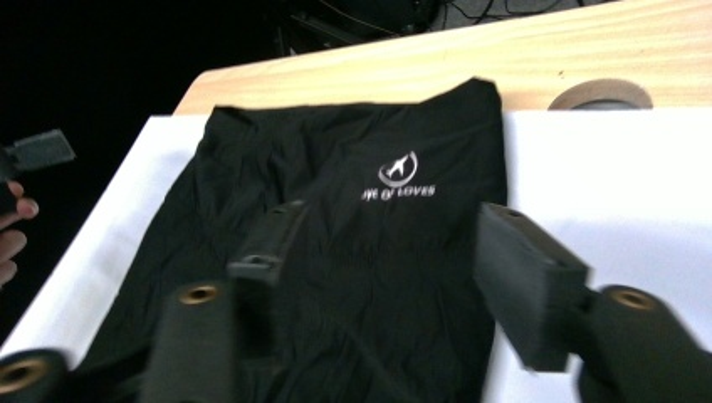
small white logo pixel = (398, 170)
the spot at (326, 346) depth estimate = 8 inches
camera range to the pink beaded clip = No pink beaded clip visible
